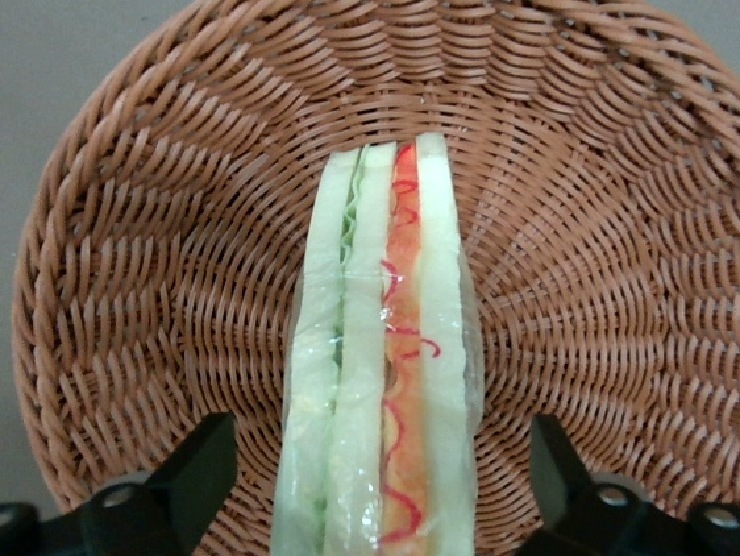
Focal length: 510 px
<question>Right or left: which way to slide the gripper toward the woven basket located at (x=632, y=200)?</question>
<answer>I'm going with right.</answer>
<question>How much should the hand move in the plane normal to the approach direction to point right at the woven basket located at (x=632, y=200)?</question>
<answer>Move 3.9 inches right and 2.7 inches up.</answer>
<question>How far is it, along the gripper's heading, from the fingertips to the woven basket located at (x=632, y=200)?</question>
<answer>2.5 inches forward.</answer>
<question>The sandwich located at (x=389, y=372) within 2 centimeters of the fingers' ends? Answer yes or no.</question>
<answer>no</answer>
